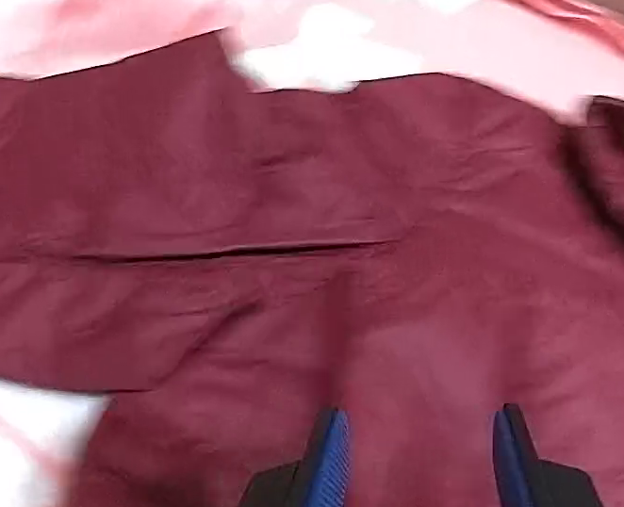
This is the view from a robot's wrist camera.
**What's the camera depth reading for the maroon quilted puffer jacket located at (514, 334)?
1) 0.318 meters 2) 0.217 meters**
2) 0.217 meters

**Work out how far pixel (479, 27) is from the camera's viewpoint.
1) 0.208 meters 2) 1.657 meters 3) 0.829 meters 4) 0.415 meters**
4) 0.415 meters

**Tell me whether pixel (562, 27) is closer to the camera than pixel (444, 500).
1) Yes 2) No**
2) No

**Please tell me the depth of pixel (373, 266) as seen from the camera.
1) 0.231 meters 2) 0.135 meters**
1) 0.231 meters

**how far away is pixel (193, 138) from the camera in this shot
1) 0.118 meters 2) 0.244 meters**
2) 0.244 meters

